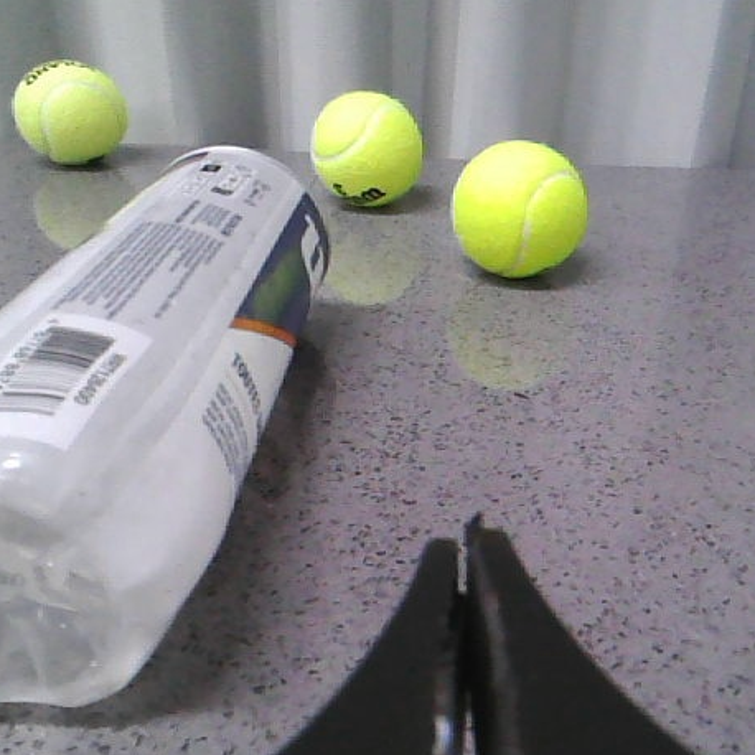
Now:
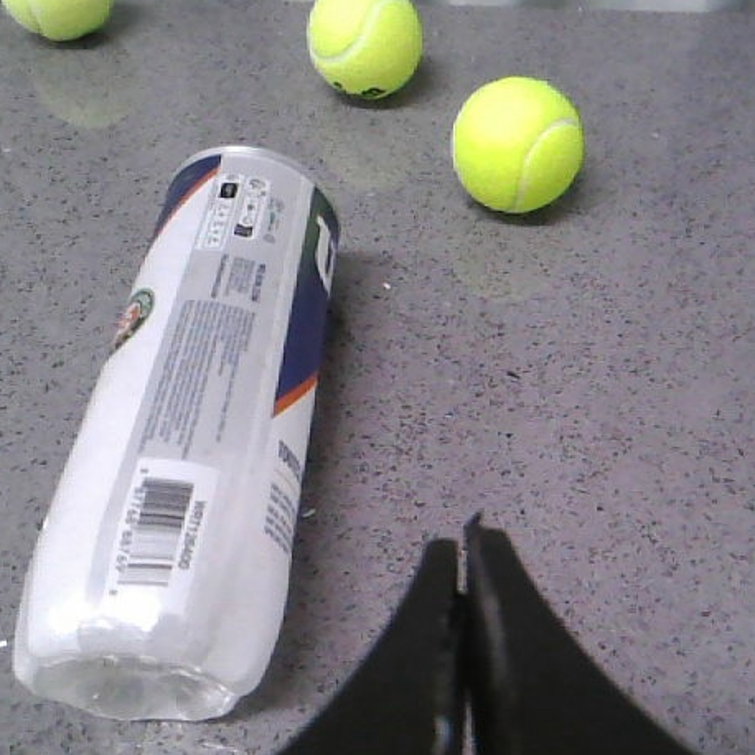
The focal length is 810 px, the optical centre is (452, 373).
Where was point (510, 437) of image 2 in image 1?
[520, 446]
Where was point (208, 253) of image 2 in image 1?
[178, 198]
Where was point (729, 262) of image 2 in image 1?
[753, 319]
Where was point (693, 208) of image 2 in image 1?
[705, 282]
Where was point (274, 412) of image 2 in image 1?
[233, 325]
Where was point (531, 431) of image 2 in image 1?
[545, 441]
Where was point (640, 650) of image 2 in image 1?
[711, 656]
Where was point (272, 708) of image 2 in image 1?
[185, 710]
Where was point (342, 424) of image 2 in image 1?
[316, 430]
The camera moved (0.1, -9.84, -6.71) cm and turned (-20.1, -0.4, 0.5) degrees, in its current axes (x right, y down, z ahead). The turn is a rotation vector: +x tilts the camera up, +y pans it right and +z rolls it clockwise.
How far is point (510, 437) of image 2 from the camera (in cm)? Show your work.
In image 1: (520, 446)
Lens distortion: small
With the camera's turn undone = (520, 446) rotated by (20.1, 0.4, -0.5) degrees = (527, 156)
Shift in y = 156 - 437 = -281 px
Pixels from centre = 156 - 373 = -217 px
Depth = (focal length * move down - pixels from centre * move ahead) / shift = (810 * (-9.84) - (-217) * (-6.71)) / (-281) = (-7970.4 - 1456.07) / (-281) = -9426.47 / (-281) = 33.5 cm
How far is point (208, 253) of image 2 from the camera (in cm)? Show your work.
In image 1: (178, 198)
Lens distortion: small
With the camera's turn undone = (178, 198) rotated by (20.1, 0.4, -0.5) degrees = (139, -135)
Shift in y = -135 - 253 = -388 px
Pixels from centre = -135 - 373 = -508 px
Depth = (focal length * move down - pixels from centre * move ahead) / shift = (810 * (-9.84) - (-508) * (-6.71)) / (-388) = (-7970.4 - 3408.68) / (-388) = -11379.08 / (-388) = 29.3 cm
